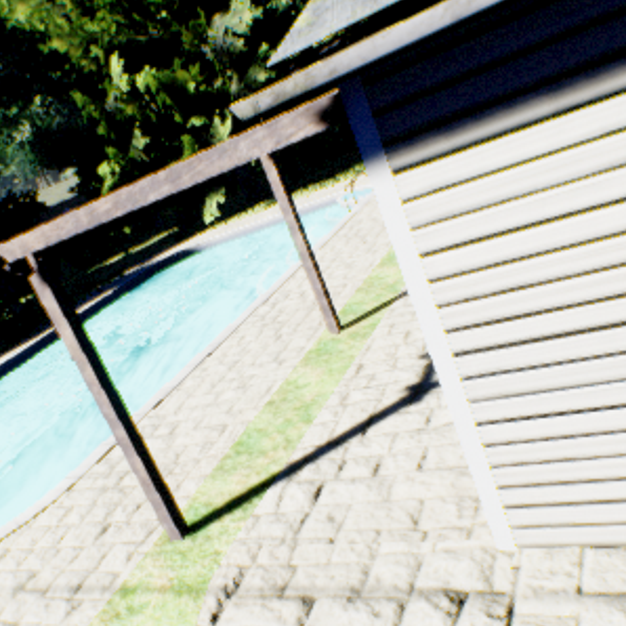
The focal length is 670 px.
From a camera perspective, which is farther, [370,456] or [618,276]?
[370,456]

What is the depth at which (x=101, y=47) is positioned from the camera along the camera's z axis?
98.8 feet

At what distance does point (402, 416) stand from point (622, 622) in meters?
3.41

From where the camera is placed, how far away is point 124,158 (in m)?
32.1

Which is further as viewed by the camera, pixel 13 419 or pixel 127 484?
pixel 13 419

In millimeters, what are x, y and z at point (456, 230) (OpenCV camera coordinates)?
(782, -441, 3962)

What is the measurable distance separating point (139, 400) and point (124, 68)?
1789 cm

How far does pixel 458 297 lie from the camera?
411cm

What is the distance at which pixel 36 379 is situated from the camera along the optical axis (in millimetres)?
20335

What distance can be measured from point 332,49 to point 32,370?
62.9 feet

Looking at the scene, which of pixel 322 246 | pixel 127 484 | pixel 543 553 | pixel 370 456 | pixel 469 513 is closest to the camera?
pixel 543 553

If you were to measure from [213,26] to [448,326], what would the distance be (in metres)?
27.5

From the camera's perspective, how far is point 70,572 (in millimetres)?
6433

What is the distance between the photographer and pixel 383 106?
3834 mm

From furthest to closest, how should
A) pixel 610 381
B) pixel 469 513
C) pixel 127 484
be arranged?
pixel 127 484 → pixel 469 513 → pixel 610 381

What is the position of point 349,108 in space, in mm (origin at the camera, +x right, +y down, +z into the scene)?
(176, -1102, 3879)

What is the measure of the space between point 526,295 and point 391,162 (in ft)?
3.48

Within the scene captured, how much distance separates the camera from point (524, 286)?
3960mm

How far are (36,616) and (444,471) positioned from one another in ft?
13.2

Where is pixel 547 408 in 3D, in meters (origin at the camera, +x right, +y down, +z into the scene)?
(1.38, 0.60, 4.20)

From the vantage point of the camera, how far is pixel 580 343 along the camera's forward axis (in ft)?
13.0

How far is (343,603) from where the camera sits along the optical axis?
4703 mm
